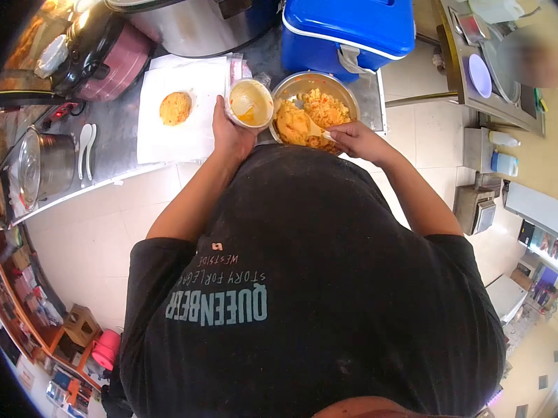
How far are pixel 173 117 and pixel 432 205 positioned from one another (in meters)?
0.592

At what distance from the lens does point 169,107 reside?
43.0 cm

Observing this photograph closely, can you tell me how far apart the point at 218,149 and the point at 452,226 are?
45.3 cm

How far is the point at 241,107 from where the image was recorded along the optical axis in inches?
16.08

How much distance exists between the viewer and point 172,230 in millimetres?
334

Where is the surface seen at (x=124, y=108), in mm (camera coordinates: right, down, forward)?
(-459, -286, 454)

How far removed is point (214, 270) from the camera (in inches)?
7.21

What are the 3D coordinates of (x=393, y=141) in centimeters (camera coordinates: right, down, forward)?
(82.5, -49.7, 135.3)

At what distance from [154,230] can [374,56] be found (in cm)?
49.4

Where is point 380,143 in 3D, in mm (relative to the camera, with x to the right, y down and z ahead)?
(189, -125, 361)

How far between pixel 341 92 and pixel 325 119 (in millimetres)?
80

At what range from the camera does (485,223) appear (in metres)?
1.387

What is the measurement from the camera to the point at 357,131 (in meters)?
0.380

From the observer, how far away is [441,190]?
1.525 m

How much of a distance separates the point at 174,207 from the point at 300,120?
0.996ft

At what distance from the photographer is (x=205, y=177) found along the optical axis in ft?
1.190

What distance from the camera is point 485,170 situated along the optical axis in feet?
4.611
